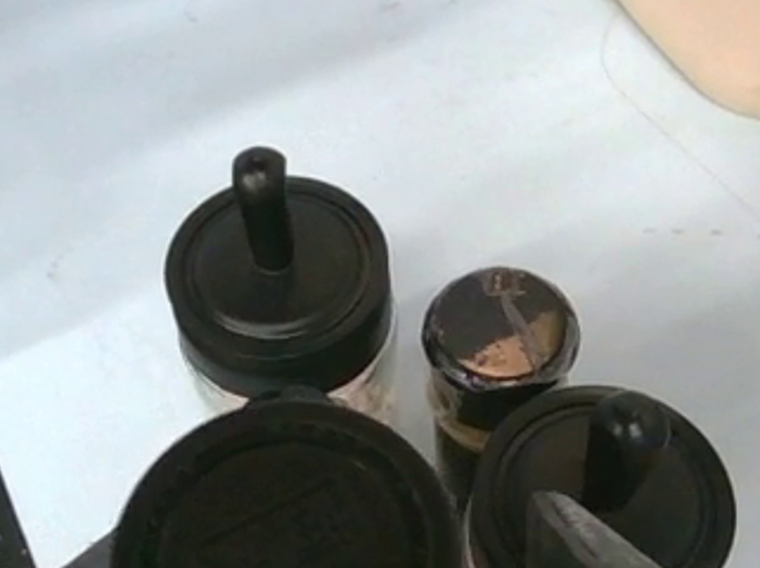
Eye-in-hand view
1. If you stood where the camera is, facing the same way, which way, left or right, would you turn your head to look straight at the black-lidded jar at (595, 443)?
right
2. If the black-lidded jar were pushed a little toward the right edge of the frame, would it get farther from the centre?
yes
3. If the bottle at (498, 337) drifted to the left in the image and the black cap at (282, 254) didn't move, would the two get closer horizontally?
yes
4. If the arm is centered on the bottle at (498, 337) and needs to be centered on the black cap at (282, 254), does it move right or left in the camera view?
left
